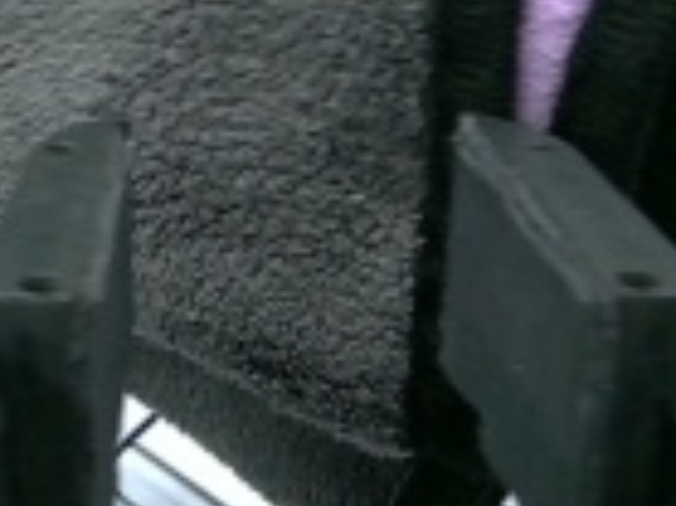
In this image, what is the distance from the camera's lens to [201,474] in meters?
0.39

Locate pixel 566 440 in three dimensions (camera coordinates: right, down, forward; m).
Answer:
(0.016, 0.013, 0.081)

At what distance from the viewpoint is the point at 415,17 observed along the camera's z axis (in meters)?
0.14

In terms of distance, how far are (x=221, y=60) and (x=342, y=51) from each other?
18mm

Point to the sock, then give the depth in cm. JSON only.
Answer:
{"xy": [196, 7], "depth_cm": 14.9}

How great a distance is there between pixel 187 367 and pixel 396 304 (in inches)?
1.44

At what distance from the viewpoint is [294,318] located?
14.7 centimetres

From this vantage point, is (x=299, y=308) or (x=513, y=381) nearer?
(x=513, y=381)

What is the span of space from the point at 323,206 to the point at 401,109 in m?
0.02

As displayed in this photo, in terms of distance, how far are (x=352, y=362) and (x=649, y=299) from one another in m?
0.07

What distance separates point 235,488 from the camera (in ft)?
1.27

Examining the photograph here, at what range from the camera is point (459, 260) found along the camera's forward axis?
9.9cm

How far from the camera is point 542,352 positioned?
3.28 inches

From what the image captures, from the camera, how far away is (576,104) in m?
0.14

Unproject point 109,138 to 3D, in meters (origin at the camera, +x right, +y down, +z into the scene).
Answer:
(-0.023, -0.012, 0.104)

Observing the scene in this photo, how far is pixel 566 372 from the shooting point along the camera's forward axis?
8.0cm
